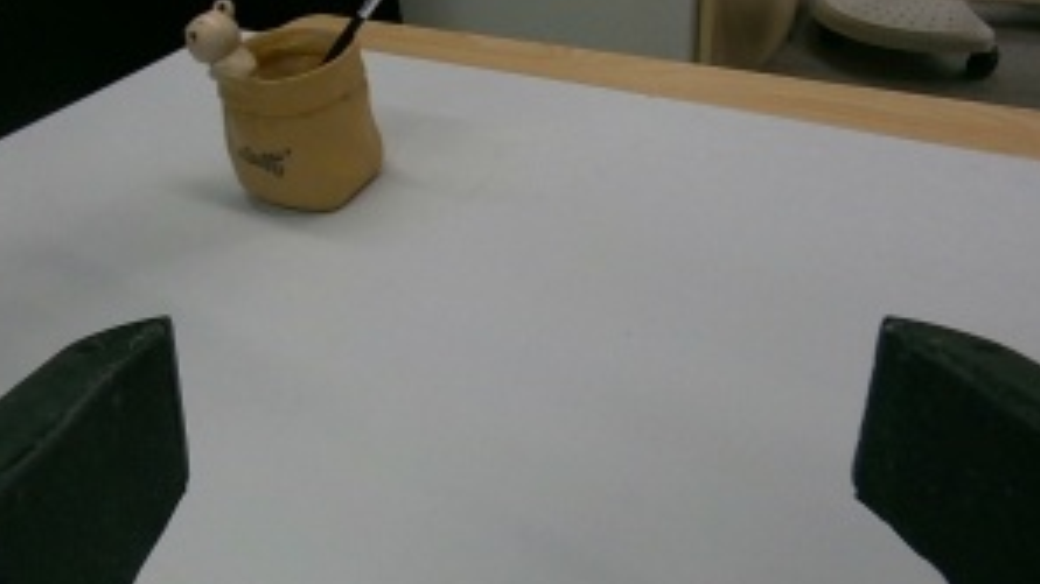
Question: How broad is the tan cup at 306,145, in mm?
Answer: approximately 77 millimeters

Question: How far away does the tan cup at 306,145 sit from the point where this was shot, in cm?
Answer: approximately 38.3 centimeters

